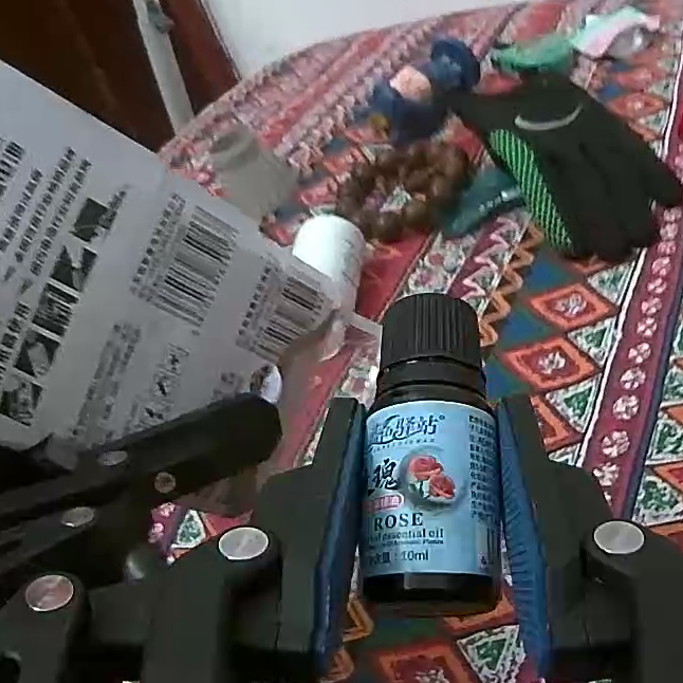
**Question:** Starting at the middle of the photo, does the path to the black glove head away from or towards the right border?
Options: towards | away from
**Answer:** towards

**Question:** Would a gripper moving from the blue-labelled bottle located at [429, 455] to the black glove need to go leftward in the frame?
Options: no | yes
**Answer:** no

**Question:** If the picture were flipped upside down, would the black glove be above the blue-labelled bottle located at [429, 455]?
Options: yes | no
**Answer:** no

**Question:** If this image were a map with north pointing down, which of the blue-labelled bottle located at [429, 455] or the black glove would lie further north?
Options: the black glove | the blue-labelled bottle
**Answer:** the blue-labelled bottle

